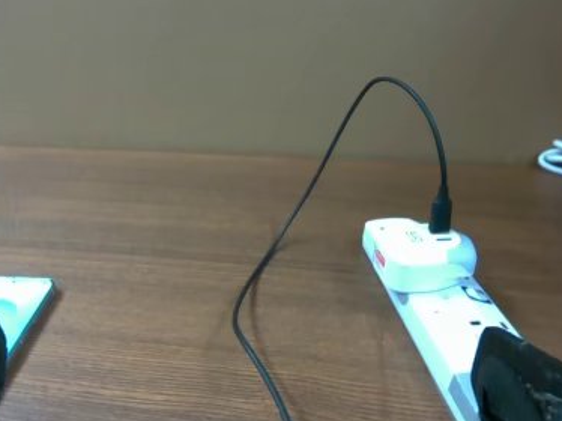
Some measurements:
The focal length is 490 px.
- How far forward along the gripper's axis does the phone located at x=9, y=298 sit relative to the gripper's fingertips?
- Approximately 0.226 m.
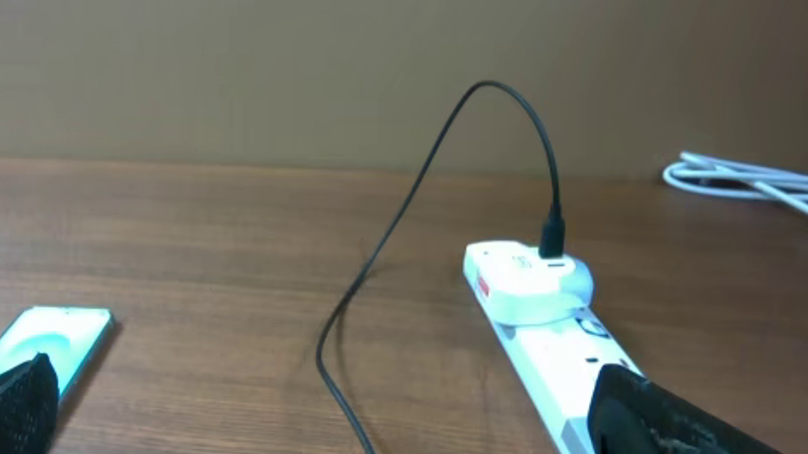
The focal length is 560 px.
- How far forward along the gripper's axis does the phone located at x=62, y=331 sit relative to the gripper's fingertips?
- Approximately 0.227 m.
